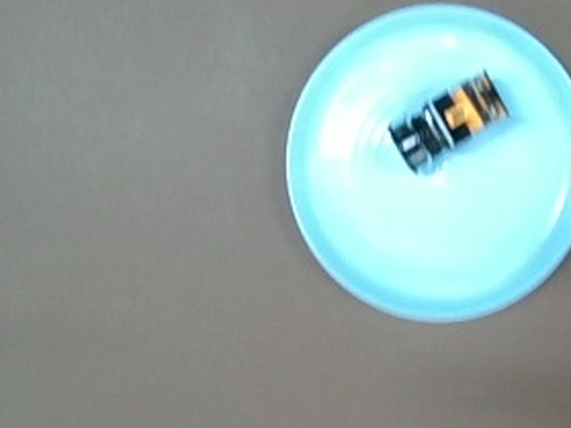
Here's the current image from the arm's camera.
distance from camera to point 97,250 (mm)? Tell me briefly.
It's 548 mm away.
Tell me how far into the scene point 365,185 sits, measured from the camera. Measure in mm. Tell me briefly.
The camera is 498 mm from point 365,185.
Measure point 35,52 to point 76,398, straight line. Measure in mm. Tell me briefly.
About 224 mm, straight-line.
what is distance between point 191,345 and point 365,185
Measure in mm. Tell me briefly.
Close to 157 mm.
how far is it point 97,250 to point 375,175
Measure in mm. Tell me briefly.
~190 mm
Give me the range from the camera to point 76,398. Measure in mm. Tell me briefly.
It's roughly 557 mm from the lens.
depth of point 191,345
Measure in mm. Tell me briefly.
537 mm.
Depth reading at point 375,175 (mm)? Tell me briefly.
496 mm, roughly.
